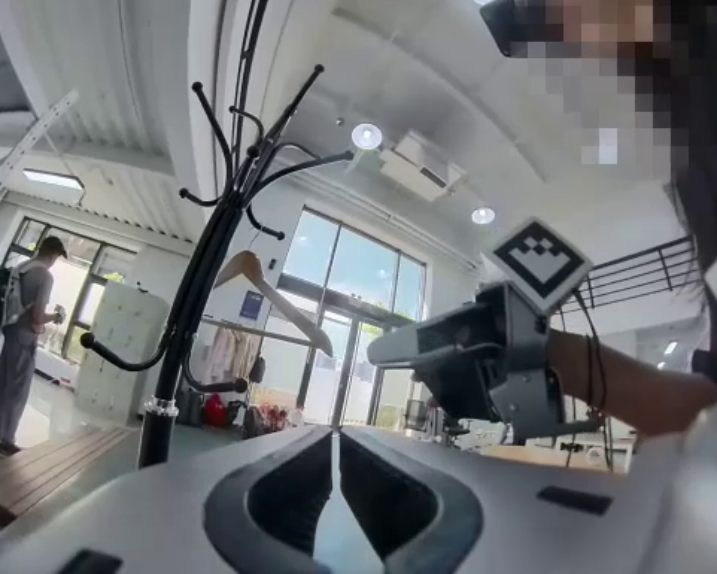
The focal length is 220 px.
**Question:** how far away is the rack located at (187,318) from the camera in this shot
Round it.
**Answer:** 29 cm

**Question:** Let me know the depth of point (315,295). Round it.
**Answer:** 422 cm

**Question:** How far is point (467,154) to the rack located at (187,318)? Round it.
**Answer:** 544 cm

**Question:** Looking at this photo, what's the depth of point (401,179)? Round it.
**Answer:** 453 cm

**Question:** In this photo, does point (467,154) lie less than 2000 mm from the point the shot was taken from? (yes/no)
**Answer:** No

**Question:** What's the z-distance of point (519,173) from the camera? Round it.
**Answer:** 425 cm

